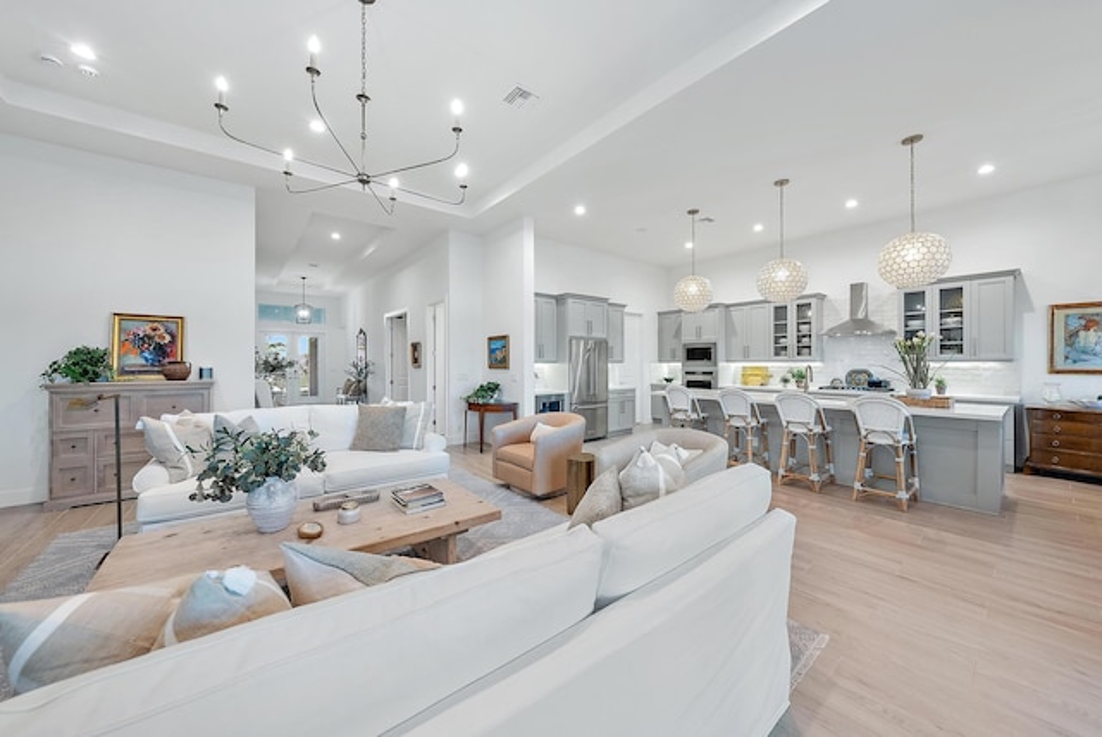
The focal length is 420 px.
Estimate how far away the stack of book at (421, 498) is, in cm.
255.3
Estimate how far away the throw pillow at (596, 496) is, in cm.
167.6
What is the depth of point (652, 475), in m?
1.795
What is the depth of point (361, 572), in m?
0.988
